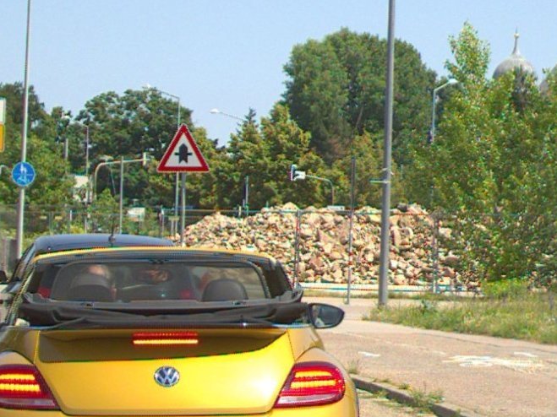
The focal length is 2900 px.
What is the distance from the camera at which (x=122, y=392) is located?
12351 mm

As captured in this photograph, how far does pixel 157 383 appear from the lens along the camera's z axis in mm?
12394

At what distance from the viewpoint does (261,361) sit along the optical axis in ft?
41.1

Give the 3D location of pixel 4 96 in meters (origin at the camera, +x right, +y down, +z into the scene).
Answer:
(-7.56, -3.06, 80.38)

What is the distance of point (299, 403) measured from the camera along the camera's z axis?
13260 millimetres

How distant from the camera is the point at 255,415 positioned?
1228cm

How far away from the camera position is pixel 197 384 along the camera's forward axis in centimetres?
1228

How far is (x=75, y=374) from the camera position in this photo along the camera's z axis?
40.7 ft

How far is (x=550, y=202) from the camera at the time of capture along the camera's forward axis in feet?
227

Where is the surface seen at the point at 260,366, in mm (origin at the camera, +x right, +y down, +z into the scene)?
(-75, 677, 12458)

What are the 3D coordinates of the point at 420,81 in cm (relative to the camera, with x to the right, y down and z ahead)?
(226, -202, 4618)

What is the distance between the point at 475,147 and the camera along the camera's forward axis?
2716 inches
